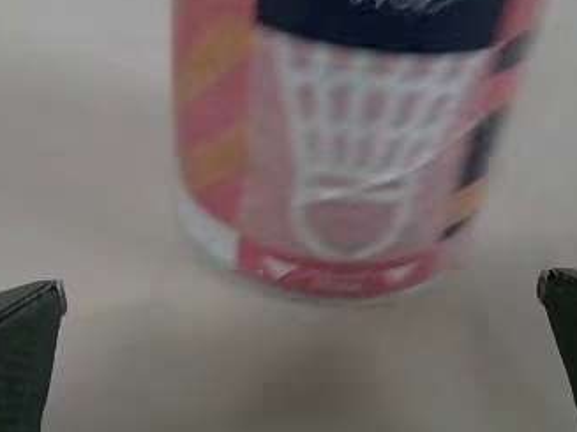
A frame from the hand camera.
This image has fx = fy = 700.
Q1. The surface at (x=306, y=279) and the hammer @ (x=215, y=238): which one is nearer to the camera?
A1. not in this picture

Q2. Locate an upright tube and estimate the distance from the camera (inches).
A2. (x=378, y=50), 4.1 in

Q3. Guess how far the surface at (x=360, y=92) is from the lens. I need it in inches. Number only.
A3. 4.3

